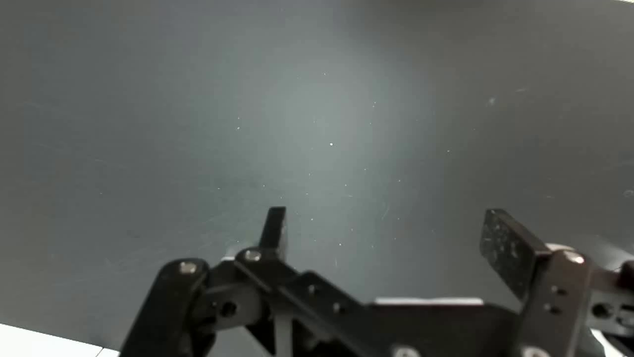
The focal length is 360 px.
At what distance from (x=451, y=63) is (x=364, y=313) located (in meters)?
0.38

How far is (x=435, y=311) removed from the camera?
0.308ft

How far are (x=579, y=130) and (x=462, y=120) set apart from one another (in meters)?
0.13

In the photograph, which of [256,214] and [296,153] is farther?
[256,214]

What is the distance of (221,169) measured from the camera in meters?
0.49

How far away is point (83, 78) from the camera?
455 mm

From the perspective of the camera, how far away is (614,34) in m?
0.38

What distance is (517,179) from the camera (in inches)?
17.75

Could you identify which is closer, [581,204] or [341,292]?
[341,292]

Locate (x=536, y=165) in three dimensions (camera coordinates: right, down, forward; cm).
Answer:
(26.4, -1.8, 44.2)

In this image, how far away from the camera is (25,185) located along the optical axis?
537mm

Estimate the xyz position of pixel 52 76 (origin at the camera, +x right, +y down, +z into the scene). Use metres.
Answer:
(-0.336, -0.131, 0.459)

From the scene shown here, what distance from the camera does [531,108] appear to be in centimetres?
41.4

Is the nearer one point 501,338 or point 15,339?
point 501,338

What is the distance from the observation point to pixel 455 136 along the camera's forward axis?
436mm

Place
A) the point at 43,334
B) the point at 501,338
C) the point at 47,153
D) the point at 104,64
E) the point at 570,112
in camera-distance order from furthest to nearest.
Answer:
1. the point at 43,334
2. the point at 47,153
3. the point at 104,64
4. the point at 570,112
5. the point at 501,338

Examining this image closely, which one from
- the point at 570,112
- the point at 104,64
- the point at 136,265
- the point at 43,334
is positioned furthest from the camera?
the point at 43,334

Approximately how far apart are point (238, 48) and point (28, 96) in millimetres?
295

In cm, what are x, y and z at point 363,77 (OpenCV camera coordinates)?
(5.1, -11.9, 41.8)

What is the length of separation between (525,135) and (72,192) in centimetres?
61.8

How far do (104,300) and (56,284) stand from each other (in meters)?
0.09

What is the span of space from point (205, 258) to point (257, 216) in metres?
0.12

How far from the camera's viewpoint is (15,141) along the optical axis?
1.659 feet
